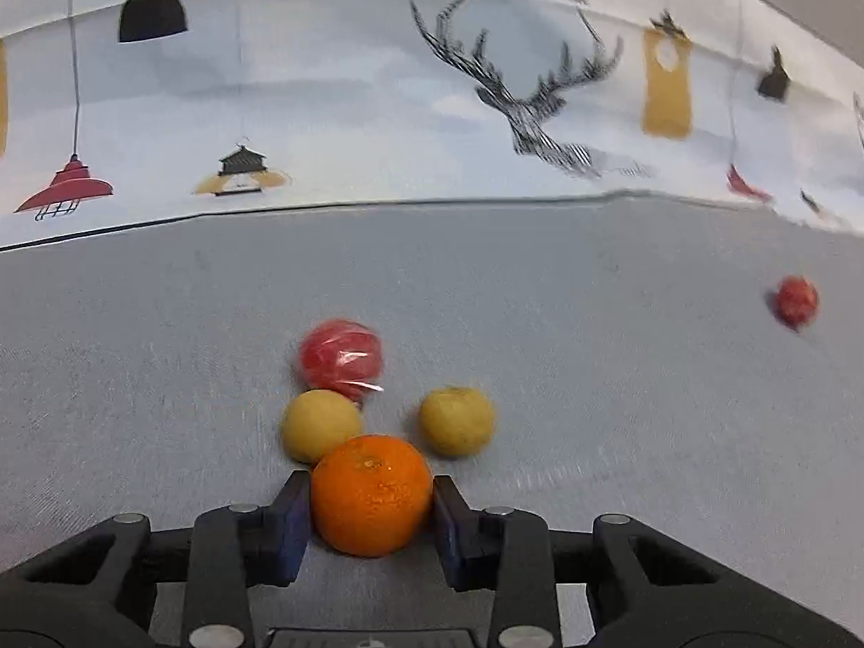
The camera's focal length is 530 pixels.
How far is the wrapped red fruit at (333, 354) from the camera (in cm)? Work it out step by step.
Physical size ≈ 3.1 cm
Edge pixels: (300, 344), (381, 370)
Size in pixels = sqrt((381 - 300)^2 + (370 - 344)^2) = 85 px
Depth = focal length * physical size / size in pixels = 530 * 3.1 / 85 = 19.3 cm
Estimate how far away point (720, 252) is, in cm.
29.7
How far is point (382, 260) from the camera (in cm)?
26.5
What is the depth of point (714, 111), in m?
0.397
